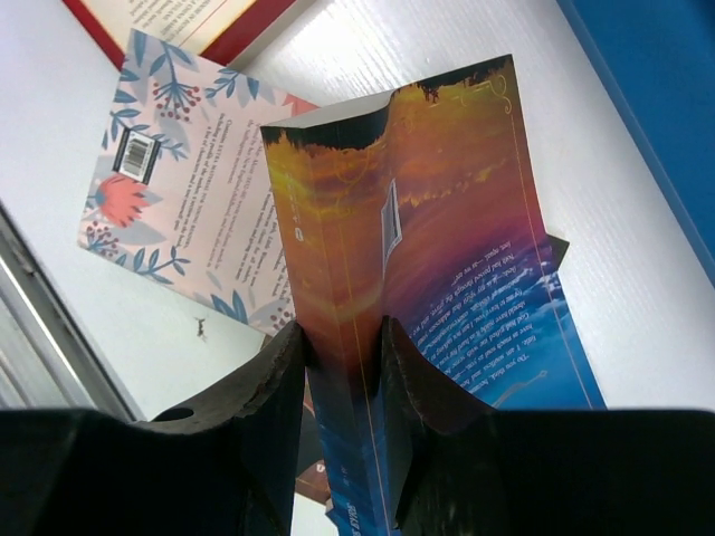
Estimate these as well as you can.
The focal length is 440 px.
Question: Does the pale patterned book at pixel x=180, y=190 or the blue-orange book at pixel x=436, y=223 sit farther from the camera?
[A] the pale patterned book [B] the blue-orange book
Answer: [A]

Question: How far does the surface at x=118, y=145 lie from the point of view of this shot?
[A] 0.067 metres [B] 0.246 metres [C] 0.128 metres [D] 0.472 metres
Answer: [B]

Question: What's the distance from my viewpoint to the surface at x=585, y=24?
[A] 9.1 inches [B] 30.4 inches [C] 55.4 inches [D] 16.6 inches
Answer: [A]

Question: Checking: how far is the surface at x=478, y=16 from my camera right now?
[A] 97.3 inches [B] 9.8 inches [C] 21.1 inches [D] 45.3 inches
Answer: [B]

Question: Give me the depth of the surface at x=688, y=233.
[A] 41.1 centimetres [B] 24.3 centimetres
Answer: [B]

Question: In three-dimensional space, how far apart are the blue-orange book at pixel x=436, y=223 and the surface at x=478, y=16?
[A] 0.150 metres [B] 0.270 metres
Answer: [A]

